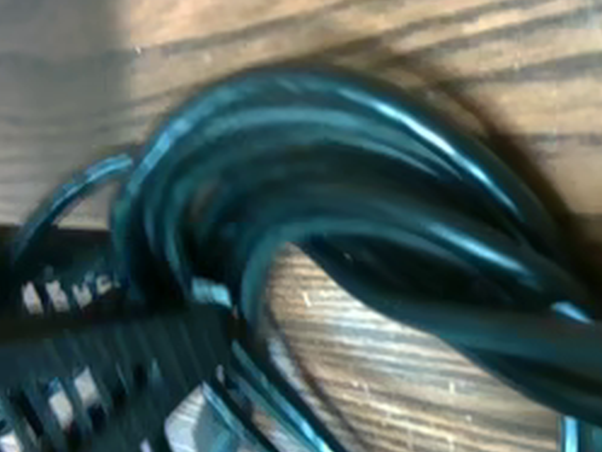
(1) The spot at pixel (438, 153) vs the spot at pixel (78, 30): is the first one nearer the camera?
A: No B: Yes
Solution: B
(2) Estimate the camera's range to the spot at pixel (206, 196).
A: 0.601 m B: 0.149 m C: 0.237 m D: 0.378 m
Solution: B
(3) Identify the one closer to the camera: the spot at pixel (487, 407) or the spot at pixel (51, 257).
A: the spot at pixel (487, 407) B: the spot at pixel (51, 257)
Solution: A
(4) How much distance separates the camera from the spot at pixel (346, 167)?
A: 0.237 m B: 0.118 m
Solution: B
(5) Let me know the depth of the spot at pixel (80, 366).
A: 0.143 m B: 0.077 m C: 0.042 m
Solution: A
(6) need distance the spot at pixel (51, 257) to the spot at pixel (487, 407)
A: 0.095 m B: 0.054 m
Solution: A
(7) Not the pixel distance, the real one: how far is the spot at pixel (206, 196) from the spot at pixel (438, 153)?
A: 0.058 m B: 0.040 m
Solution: A
